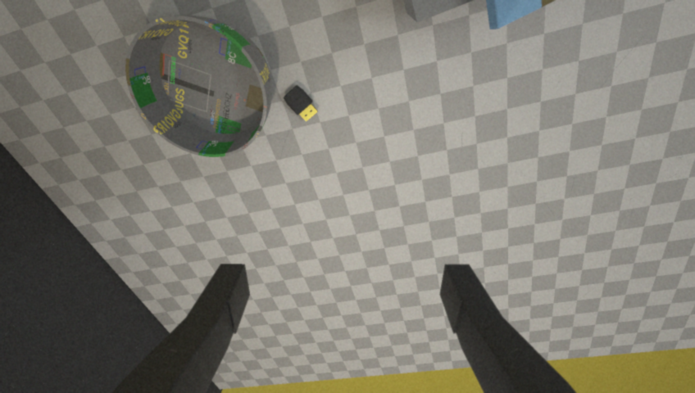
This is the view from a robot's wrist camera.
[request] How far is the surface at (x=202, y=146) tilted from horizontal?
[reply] 86°
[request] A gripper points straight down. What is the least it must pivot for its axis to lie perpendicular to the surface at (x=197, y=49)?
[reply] 0°
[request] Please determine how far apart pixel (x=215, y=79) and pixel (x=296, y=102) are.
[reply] 7 cm
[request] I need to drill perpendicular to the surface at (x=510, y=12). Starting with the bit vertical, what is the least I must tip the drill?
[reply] 25°
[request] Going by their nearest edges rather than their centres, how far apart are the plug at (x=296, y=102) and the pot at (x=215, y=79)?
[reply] 1 cm
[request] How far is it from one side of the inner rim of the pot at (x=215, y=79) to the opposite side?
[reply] 10 cm
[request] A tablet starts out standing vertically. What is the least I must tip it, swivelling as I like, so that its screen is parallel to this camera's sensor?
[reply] 57°
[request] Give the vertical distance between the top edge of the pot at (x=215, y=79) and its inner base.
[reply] 3 cm
